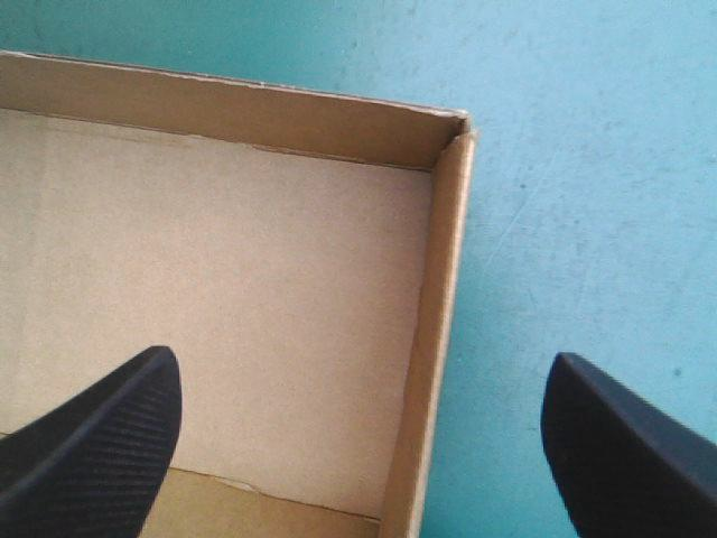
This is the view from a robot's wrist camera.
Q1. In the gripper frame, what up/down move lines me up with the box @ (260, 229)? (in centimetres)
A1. Shift 2.2 cm down.

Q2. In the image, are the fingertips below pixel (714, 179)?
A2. Yes.

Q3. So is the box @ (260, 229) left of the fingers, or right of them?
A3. Left, I think.

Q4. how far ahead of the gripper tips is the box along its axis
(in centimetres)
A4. The box is 17.0 cm ahead.

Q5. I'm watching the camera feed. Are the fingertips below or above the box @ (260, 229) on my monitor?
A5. The fingertips appear below the box @ (260, 229) in the photo.

